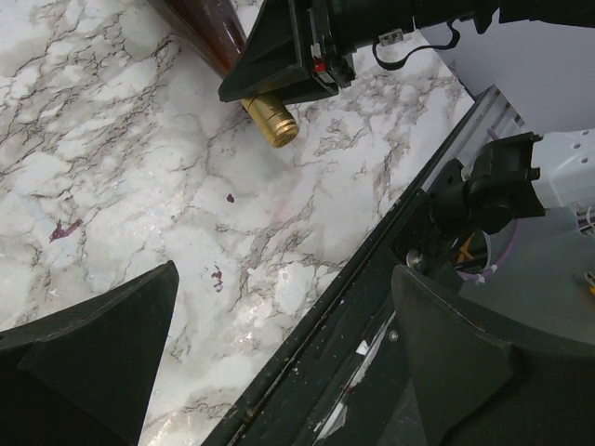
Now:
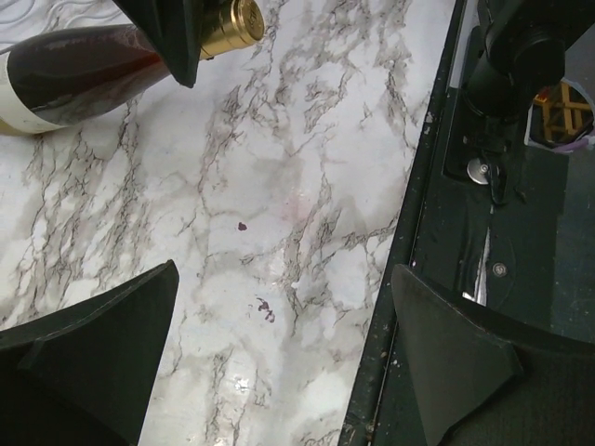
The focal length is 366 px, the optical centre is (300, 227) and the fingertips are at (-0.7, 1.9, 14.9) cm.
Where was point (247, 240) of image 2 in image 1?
[229, 212]
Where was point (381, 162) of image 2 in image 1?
[355, 213]
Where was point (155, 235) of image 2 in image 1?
[149, 159]
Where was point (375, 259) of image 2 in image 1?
[318, 283]
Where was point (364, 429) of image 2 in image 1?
[245, 412]
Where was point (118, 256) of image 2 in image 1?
[102, 156]
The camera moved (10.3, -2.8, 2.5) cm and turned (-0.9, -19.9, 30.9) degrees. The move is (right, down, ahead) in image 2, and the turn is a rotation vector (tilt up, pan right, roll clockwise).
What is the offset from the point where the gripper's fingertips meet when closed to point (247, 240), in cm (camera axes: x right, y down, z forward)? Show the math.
Same point in image 1: (229, 212)
Lens distortion: small
With the camera's turn undone = (229, 212) rotated by (0.9, 19.9, -30.9) degrees = (352, 211)
Parallax in x = 352 - 247 = 105 px
Pixels from centre = 352 - 300 = 52 px
Depth = (focal length · move right - pixels from centre · move ahead) / parallax = (366 · 10.3 - 52 · 2.5) / 105 = (3769.8 - 130) / 105 = 3639.8 / 105 = 34.7 cm
Right of the camera = (x - centre x) · depth / focal length = (247 - 300) · 34.7 / 366 = -5.0 cm
Down from the camera = (y - centre y) · depth / focal length = (240 - 227) · 34.7 / 366 = 1.2 cm
From the fingertips = (right, down, depth) - fingertips = (-5.0, 1.2, 34.7) - (-0.7, 1.9, 14.9) = (-4.3, -0.7, 19.8) cm
Between the fingers? no
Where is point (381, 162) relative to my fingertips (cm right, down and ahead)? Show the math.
Same point in image 1: (355, 213)
Lens distortion: small
With the camera's turn undone = (355, 213) rotated by (0.9, 19.9, -30.9) degrees = (472, 140)
Parallax in x = 472 - 381 = 91 px
Pixels from centre = 472 - 300 = 172 px
Depth = (focal length · move right - pixels from centre · move ahead) / parallax = (366 · 10.3 - 172 · 2.5) / 91 = (3769.8 - 430) / 91 = 3339.8 / 91 = 36.7 cm
Right of the camera = (x - centre x) · depth / focal length = (381 - 300) · 36.7 / 366 = 8.1 cm
Down from the camera = (y - centre y) · depth / focal length = (162 - 227) · 36.7 / 366 = -6.5 cm
From the fingertips = (right, down, depth) - fingertips = (8.1, -6.5, 36.7) - (-0.7, 1.9, 14.9) = (8.8, -8.4, 21.8) cm
Between the fingers? no
